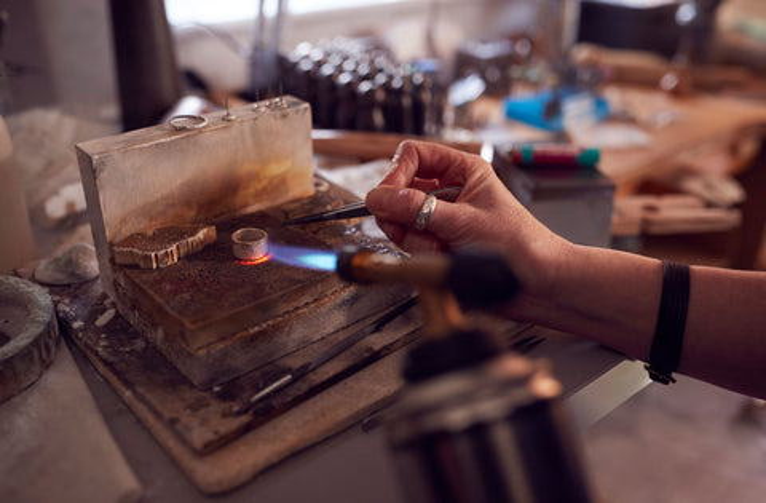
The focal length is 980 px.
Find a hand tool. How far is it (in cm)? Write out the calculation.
Location: (324, 356)
Endpoints: (232, 412), (415, 299)
Apparent size = √((415 - 232)² + (412 - 299)²) = 215 px
Real size ≈ 11.1 cm
Distance = focal length · real size / apparent size = 980 · 11.1 / 215 = 50.6 cm
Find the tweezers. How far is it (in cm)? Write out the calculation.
Location: (356, 209)
Endpoints: (283, 224), (461, 189)
Apparent size = √((461 - 283)² + (224 - 189)²) = 181 px
Real size ≈ 10.9 cm
Distance = focal length · real size / apparent size = 980 · 10.9 / 181 = 59.0 cm
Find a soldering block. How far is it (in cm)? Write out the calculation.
Location: (195, 171)
Endpoints: (88, 203), (310, 138)
Apparent size = √((310 - 88)² + (203 - 138)²) = 231 px
Real size ≈ 13.2 cm
Distance = focal length · real size / apparent size = 980 · 13.2 / 231 = 56.0 cm
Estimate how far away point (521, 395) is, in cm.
35.7
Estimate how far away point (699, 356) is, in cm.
54.3
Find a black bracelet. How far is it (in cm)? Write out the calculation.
Location: (669, 323)
Endpoints: (661, 382), (679, 264)
Apparent size = √((679 - 661)² + (382 - 264)²) = 119 px
Real size ≈ 6.7 cm
Distance = focal length · real size / apparent size = 980 · 6.7 / 119 = 55.2 cm
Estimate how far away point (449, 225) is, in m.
0.56
